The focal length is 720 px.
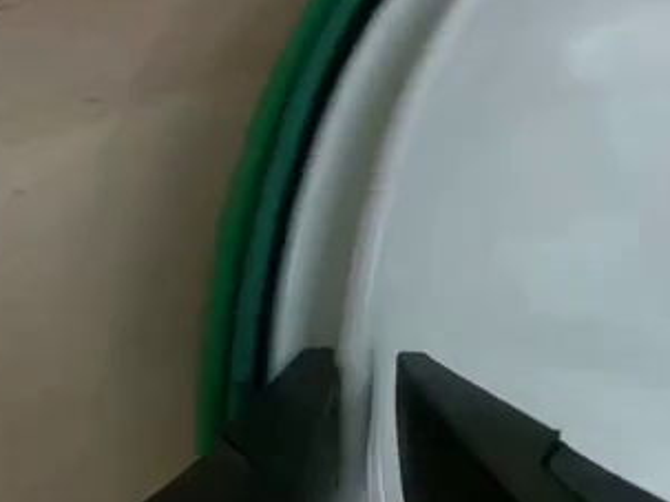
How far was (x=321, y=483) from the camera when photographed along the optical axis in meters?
0.09

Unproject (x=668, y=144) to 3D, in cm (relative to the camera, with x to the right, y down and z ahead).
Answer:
(7.0, -2.2, 15.5)

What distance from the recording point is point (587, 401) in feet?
0.48

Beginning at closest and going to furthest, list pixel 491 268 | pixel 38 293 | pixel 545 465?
pixel 545 465 < pixel 38 293 < pixel 491 268

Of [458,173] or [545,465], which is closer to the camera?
[545,465]

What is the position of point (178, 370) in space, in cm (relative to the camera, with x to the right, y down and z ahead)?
(-2.8, 2.1, 12.7)

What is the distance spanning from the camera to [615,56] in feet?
0.48

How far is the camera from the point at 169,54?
125mm

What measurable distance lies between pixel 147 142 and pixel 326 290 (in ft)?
0.13

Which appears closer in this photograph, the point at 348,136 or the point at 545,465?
the point at 545,465

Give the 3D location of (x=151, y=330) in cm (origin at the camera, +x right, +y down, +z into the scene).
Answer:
(-3.2, 1.4, 12.4)

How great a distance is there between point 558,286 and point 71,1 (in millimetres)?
104

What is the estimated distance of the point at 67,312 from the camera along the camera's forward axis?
4.53 inches

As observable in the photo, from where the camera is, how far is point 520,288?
14.0 centimetres

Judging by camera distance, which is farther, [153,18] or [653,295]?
[653,295]

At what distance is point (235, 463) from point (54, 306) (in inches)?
2.35

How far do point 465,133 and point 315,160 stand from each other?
0.104ft

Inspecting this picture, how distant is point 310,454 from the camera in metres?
0.07

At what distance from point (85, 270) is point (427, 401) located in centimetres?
6.3

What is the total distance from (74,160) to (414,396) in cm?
6.7

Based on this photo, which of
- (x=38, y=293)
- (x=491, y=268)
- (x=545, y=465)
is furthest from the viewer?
(x=491, y=268)

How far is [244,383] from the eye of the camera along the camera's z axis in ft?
0.35

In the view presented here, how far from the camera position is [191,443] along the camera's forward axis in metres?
0.13
